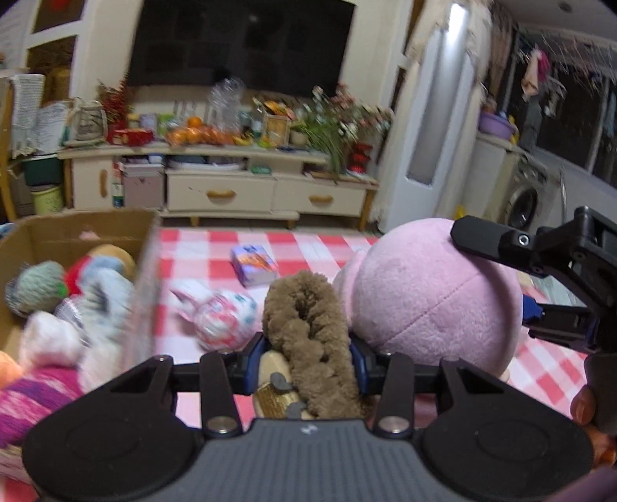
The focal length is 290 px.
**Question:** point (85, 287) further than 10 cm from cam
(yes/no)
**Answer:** yes

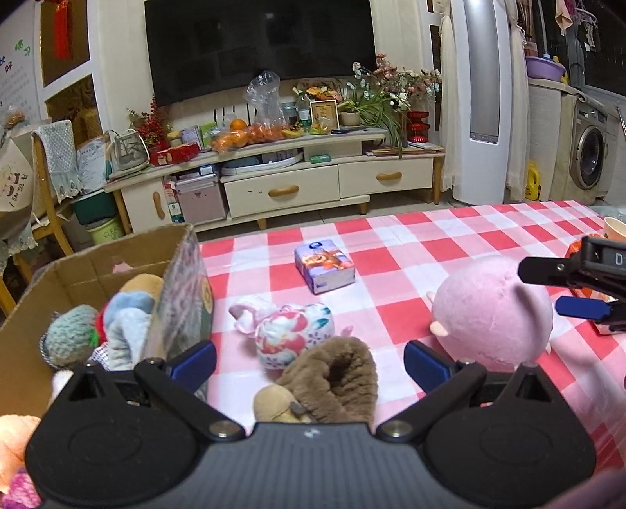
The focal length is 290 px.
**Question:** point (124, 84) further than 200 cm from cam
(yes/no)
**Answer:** no

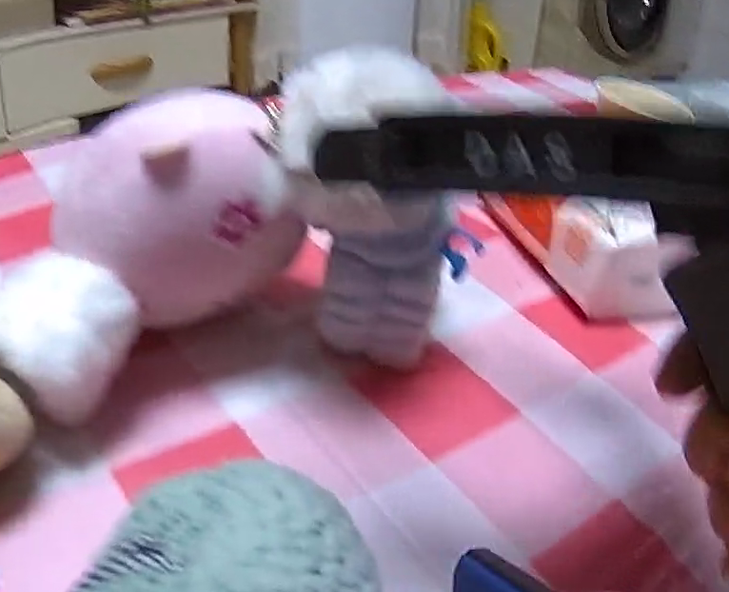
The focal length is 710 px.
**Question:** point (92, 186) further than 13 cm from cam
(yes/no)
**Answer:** yes

